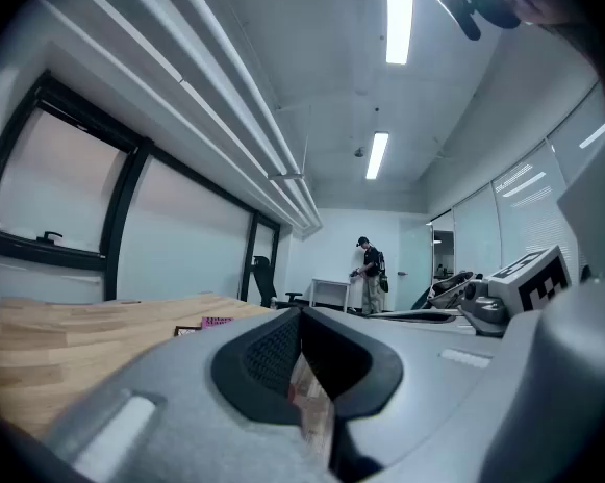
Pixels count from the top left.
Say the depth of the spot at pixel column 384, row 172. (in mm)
3400 mm
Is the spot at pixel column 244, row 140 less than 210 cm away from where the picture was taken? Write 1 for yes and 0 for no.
1
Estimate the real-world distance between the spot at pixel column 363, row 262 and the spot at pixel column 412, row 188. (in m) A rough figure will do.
2.55 m
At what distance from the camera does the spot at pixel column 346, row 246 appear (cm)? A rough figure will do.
375 cm
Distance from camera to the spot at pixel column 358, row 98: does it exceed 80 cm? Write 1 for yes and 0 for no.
1
